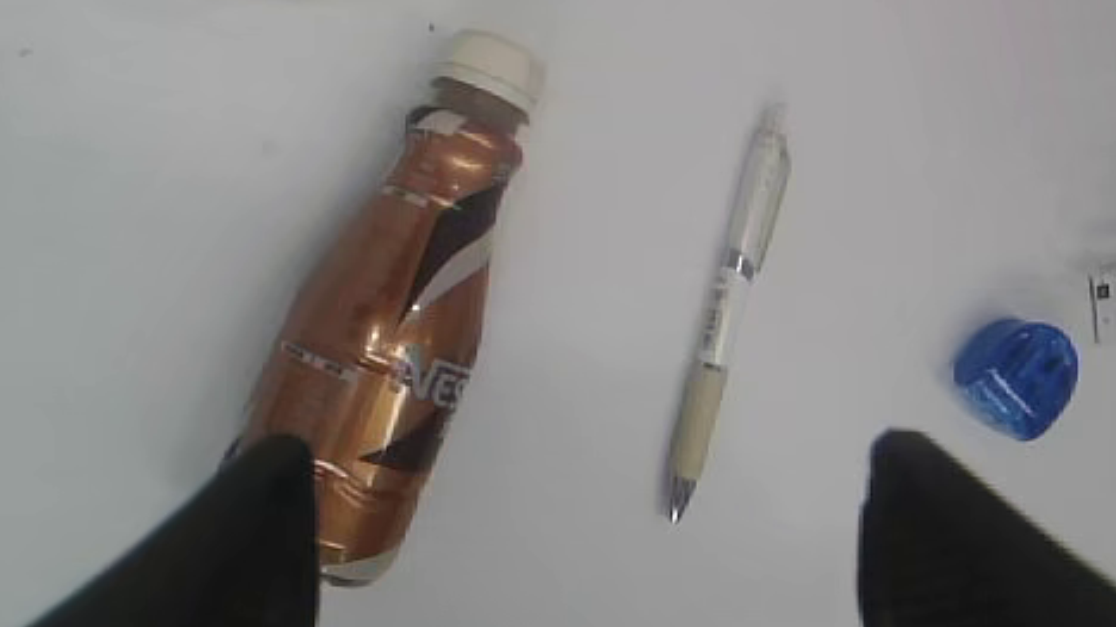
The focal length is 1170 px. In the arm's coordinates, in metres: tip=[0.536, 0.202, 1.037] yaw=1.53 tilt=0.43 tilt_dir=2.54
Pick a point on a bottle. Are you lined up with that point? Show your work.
Bottle: pixel (368, 368)
Where the gripper would land: (396, 317)
Offset right in the picture ≈ -0.008 m
Offset up in the picture ≈ -0.013 m
Picture right, in the arm's axes = (cos(yaw), sin(yaw)) = (cos(1.53), sin(1.53)) = (0.041, 0.999)
Picture up, in the arm's axes = (-sin(yaw), cos(yaw)) = (-0.999, 0.041)
Move = offset right * picture right + offset up * picture up = -0.008 * (0.041, 0.999) + (-0.013) * (-0.999, 0.041) = (0.013, -0.009) m
Goal = tip + move = (0.536, 0.202) + (0.013, -0.009) = (0.549, 0.193) m
Distance to move = sqrt(0.013^2 + (-0.009)^2) = 0.016 m
Lined up (within 0.02 m)? 0.016 < 0.02, so yes
